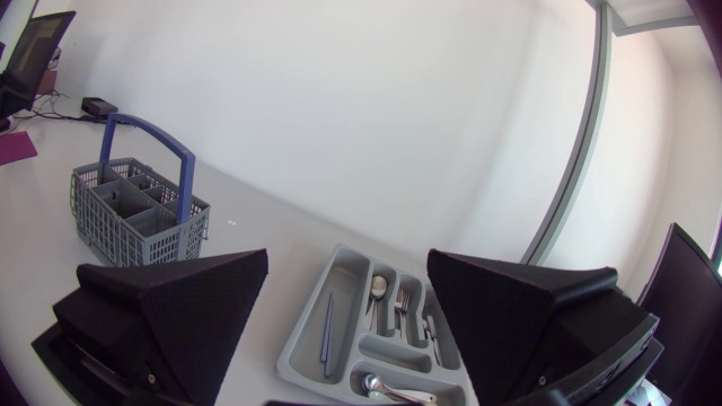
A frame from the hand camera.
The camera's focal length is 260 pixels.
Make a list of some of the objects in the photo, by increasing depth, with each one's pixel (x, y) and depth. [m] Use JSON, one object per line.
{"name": "metal spoon", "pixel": [371, 382], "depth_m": 0.280}
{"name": "gray cutlery tray", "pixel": [357, 352], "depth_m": 0.301}
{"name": "metal fork", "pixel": [402, 301], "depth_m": 0.521}
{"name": "metal spoon", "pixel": [378, 287], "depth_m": 0.525}

